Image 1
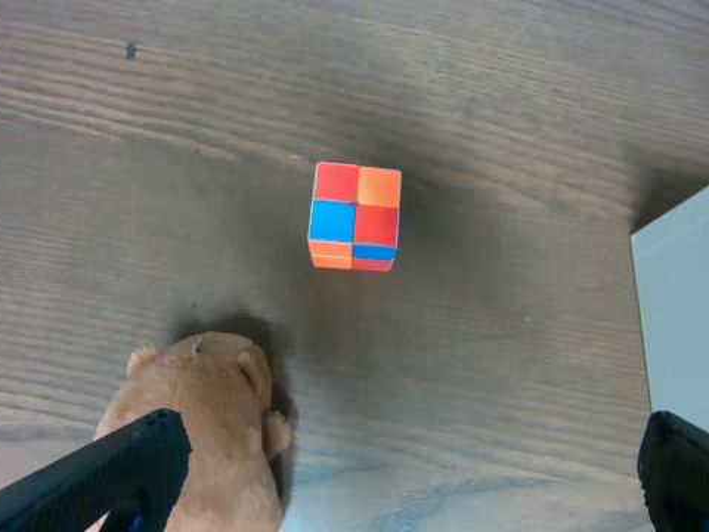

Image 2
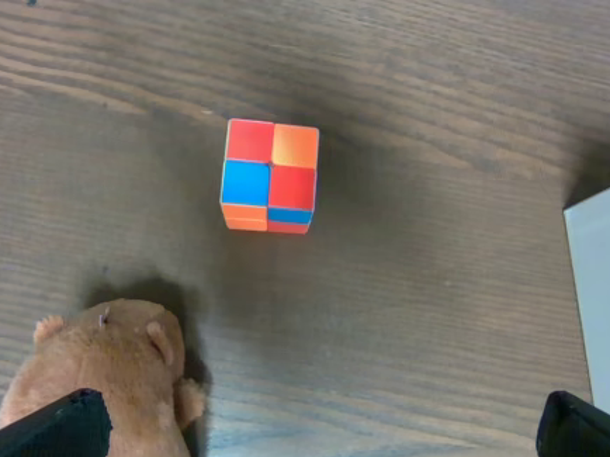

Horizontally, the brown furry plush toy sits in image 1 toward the left.
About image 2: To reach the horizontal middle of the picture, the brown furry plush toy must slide right.
